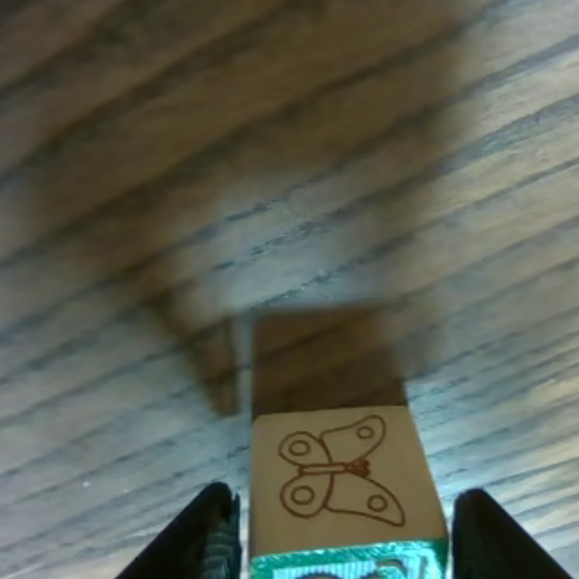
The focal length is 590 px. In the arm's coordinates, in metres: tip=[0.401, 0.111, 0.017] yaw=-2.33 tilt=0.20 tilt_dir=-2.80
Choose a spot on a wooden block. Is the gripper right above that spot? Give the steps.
Wooden block: at (349, 523)
Spot straight below the gripper: (359, 516)
Error right in the picture ≈ -0.003 m
Error up in the picture ≈ 0.003 m
Picture right, in the arm's axes = (cos(yaw), sin(yaw)) = (cos(-2.33), sin(-2.33)) = (-0.688, -0.725)
Picture up, in the arm's axes = (-sin(yaw), cos(yaw)) = (0.725, -0.688)
Move = error right × picture right + error up × picture up = -0.003 × (-0.688, -0.725) + 0.003 × (0.725, -0.688) = (0.004, 0.000) m
New position = tip + move = (0.401, 0.111) + (0.004, 0.000) = (0.405, 0.111) m
Distance to move = √(0.004² + 0.000²) = 0.004 m
Lined up (within 0.02 m)? 0.004 < 0.02, so yes
